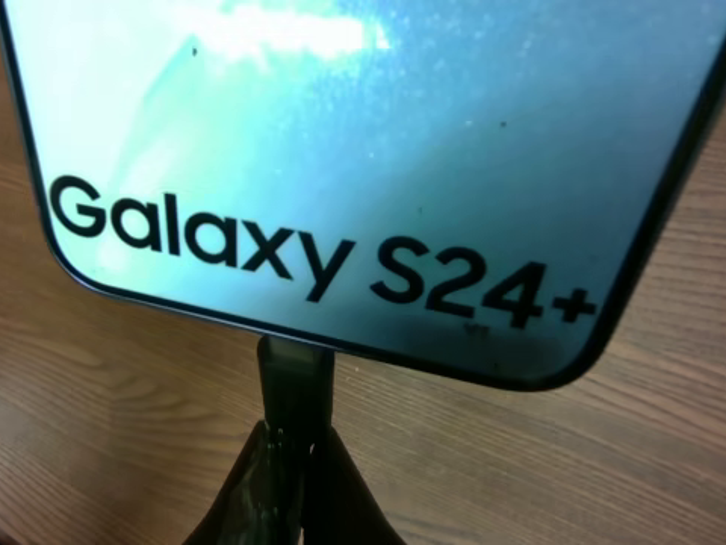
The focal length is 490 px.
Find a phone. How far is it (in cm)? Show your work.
Position in the image: (368, 179)
Endpoints: (37, 195), (676, 195)
Size in pixels = 676 − 37 = 639 px
Physical size ≈ 7.4 cm
Distance = focal length × physical size ÷ size in pixels = 490 × 7.4 ÷ 639 = 5.7 cm
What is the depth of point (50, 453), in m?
0.486
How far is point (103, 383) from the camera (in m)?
0.481
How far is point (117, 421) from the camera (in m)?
0.467
